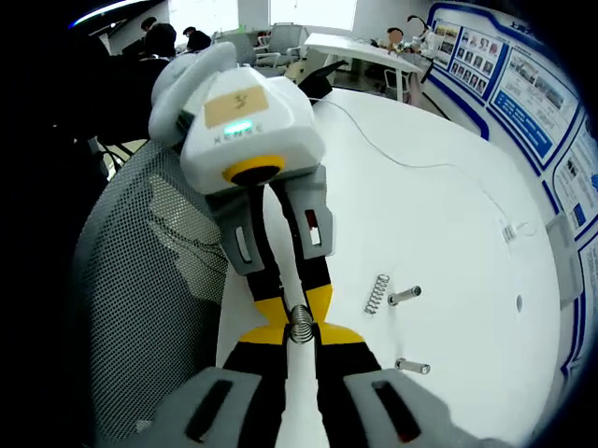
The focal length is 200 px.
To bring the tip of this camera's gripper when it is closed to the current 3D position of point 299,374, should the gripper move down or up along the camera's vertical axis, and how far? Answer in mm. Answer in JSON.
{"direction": "down", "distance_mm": 104}

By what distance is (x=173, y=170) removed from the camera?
186 millimetres

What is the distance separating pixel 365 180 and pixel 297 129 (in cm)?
28.4

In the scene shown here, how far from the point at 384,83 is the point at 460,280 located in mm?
2373

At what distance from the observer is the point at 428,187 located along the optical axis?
33.0 centimetres

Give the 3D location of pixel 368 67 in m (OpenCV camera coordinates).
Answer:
(0.779, -1.929, 1.636)

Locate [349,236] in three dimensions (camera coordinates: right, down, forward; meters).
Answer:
(0.066, 0.008, 0.270)

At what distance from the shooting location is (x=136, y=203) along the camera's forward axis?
0.150 metres

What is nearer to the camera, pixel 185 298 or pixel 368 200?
pixel 185 298

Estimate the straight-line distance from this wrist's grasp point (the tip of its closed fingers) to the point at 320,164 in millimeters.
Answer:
107

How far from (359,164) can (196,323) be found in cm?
36.8

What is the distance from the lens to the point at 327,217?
5.28 inches

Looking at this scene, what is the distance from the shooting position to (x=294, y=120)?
6.6cm

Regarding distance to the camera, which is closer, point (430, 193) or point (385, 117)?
point (430, 193)

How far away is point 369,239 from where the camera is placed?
0.886 ft

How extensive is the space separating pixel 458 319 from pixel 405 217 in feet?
0.637

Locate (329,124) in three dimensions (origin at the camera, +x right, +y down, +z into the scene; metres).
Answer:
(0.061, -0.245, 0.405)

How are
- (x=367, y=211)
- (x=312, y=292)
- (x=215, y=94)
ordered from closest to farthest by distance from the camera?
(x=215, y=94) → (x=312, y=292) → (x=367, y=211)

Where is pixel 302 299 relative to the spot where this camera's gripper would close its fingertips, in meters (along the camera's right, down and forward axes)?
(-0.005, 0.021, 0.102)

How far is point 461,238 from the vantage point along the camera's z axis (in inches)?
10.98

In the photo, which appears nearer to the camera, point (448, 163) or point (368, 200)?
point (368, 200)

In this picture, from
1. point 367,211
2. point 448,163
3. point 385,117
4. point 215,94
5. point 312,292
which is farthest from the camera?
point 385,117

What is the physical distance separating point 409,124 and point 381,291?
1.613 ft

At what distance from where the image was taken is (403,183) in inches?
12.92

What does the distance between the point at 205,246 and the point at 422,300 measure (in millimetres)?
307

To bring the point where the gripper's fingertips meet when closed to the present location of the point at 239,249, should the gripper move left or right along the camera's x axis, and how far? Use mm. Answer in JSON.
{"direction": "left", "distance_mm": 48}

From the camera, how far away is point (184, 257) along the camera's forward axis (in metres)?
0.206
